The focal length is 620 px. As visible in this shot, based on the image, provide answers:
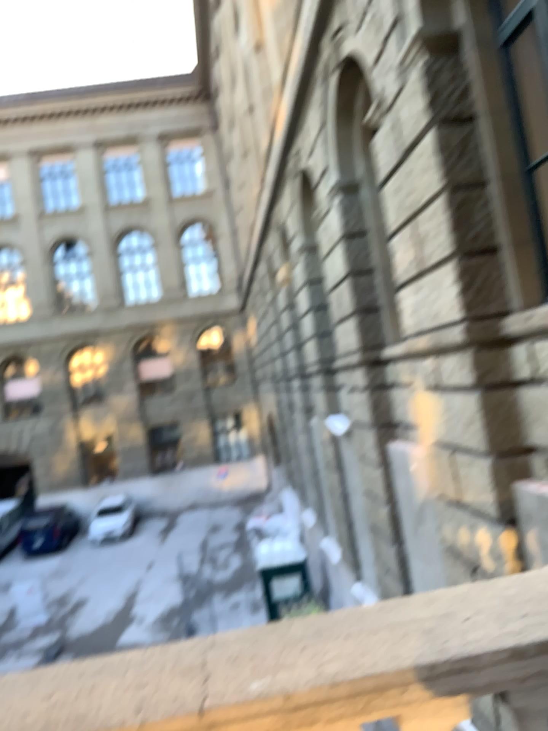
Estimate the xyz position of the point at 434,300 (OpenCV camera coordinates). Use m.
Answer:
(1.30, -0.46, 4.96)

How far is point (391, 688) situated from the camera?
114 centimetres

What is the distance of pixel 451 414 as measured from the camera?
4.90 metres

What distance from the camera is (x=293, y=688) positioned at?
3.55 feet

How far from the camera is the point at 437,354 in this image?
4957 mm

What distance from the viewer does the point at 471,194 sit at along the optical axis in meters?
4.75

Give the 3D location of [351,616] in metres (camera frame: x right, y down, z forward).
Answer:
(0.17, 0.55, 1.31)

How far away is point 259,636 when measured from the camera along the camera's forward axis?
1342mm

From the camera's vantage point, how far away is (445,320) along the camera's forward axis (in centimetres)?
481

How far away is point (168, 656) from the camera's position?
1328 mm

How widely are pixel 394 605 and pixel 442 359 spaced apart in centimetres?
372

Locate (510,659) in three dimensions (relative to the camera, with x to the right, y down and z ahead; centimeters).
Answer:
(47, 59, 120)

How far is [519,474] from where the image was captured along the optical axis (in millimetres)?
4562

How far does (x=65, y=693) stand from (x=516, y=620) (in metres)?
0.88
